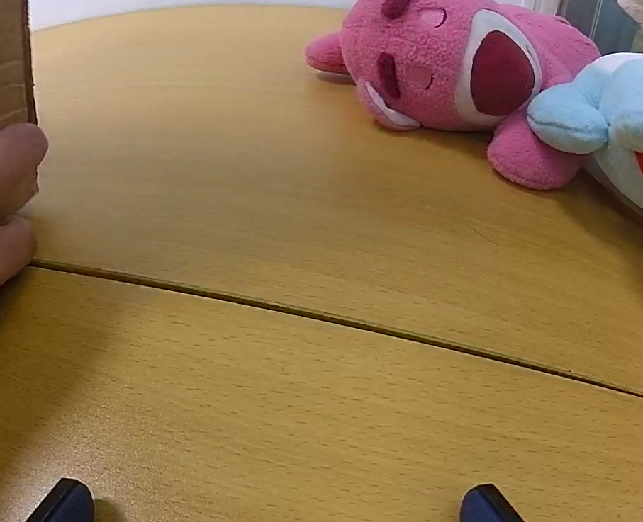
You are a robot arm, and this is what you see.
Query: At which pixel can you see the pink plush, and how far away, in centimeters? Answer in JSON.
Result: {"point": [448, 70], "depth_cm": 22.9}
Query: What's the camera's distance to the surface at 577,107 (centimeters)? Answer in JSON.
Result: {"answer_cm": 19.6}
